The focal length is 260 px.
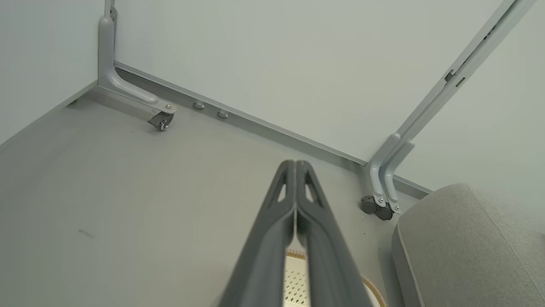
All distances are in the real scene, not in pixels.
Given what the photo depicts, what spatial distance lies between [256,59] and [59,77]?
0.480 meters

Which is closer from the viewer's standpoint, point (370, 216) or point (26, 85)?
point (26, 85)

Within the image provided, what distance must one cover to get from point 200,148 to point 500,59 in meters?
0.949

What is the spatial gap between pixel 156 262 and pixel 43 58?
1.468 ft

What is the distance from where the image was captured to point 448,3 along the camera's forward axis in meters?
0.658

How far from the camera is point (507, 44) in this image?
2.298 ft

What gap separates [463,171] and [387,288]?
0.615m

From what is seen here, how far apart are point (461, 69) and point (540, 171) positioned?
64.0cm

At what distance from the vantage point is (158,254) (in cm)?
54.2

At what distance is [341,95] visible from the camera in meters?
0.838

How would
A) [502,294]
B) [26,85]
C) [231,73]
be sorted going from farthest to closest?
[231,73] > [26,85] > [502,294]

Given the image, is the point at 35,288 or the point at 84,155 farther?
the point at 84,155

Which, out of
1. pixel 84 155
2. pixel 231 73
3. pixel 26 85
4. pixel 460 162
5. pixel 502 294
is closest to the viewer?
pixel 502 294

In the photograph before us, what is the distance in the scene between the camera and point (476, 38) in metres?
0.703

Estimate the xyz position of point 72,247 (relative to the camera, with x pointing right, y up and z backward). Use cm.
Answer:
(-37.1, -17.6, -49.1)

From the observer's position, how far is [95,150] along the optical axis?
66.2 cm

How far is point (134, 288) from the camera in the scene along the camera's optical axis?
48.3 cm

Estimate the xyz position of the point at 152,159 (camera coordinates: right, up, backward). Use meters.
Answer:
(-0.317, -0.015, -0.707)

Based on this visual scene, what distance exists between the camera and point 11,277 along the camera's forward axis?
423 millimetres

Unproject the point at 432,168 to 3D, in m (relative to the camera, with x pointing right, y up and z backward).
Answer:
(0.631, -0.059, -0.985)

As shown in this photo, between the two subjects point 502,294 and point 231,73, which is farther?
point 231,73

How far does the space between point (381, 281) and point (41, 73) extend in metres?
0.929

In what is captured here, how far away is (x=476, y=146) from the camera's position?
0.912 m
